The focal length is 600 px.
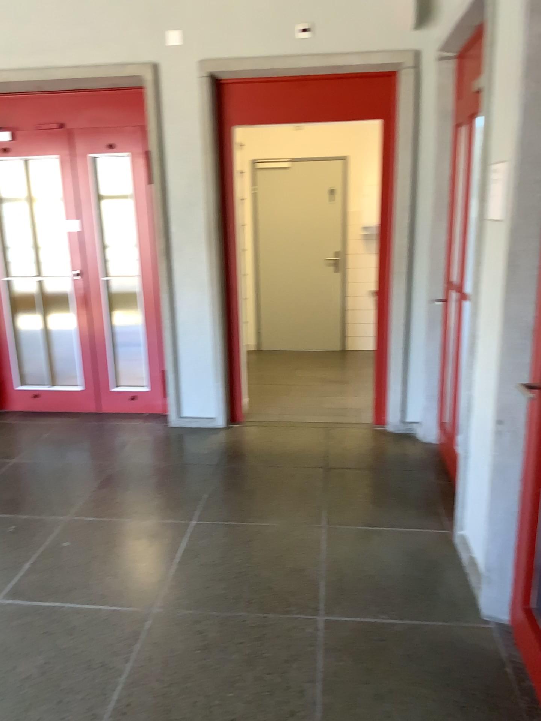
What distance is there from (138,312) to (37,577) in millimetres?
2297

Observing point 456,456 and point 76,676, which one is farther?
point 456,456

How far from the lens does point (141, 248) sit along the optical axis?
4.33 metres

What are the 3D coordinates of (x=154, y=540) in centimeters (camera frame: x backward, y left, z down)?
(-290, 55, 91)

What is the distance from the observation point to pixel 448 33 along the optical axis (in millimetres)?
3045

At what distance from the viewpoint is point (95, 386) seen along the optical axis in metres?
4.68

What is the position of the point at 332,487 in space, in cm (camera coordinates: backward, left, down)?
(-341, -36, 77)

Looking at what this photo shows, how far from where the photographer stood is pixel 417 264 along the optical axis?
399 cm

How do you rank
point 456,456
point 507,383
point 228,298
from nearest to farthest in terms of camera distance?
point 507,383 → point 456,456 → point 228,298

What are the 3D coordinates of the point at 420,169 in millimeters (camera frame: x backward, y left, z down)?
(-3836, -966, -1178)

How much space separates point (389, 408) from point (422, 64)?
2.24 meters

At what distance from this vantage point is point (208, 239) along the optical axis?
160 inches

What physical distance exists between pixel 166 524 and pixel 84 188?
255 centimetres

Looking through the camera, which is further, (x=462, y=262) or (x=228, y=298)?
(x=228, y=298)

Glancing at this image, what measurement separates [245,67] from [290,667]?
133 inches

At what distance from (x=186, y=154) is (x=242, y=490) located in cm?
218

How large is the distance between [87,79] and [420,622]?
12.2 ft

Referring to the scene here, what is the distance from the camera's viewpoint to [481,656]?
6.91 ft

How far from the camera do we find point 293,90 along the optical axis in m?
3.88

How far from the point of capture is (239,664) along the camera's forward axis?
211cm

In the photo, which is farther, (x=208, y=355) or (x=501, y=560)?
(x=208, y=355)

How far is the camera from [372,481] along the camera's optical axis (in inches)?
137

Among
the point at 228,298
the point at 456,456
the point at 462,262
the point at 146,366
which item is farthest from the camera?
the point at 146,366
